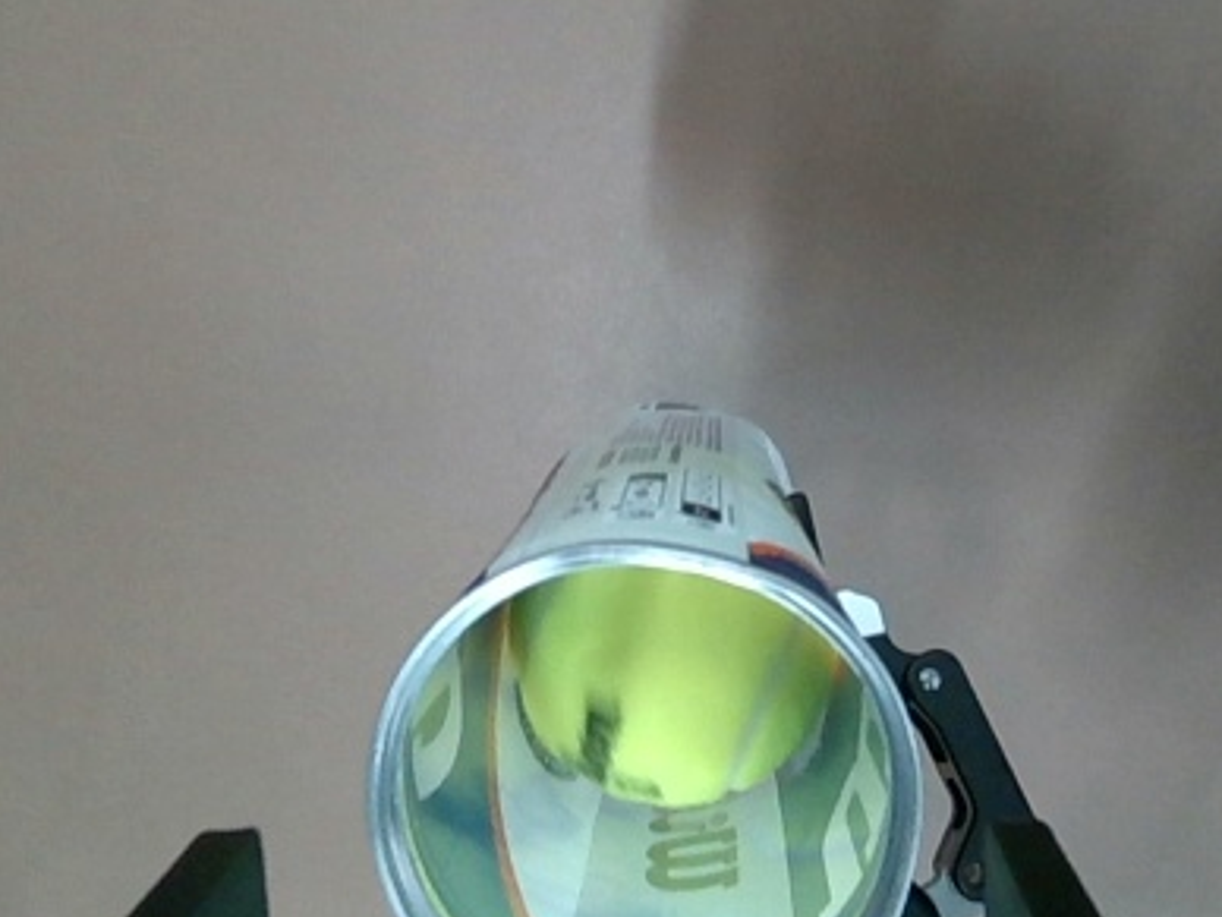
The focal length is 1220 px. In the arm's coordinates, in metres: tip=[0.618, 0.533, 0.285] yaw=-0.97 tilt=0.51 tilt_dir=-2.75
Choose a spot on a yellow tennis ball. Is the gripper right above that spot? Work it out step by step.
Yellow tennis ball: pixel (656, 679)
Going straight down, the gripper lands at: (689, 502)
Offset right in the picture ≈ -0.007 m
Offset up in the picture ≈ -0.050 m
Picture right, in the arm's axes = (cos(yaw), sin(yaw)) = (cos(-0.97), sin(-0.97)) = (0.565, -0.825)
Picture up, in the arm's axes = (-sin(yaw), cos(yaw)) = (0.825, 0.565)
Move = offset right × picture right + offset up × picture up = -0.007 × (0.565, -0.825) + (-0.050) × (0.825, 0.565) = (-0.045, -0.022) m
Target = tip + move = (0.618, 0.533) + (-0.045, -0.022) = (0.573, 0.511) m
Distance to move = √((-0.045)² + (-0.022)²) = 0.050 m
Lined up (within 0.02 m)? 0.050 ≥ 0.02, so no
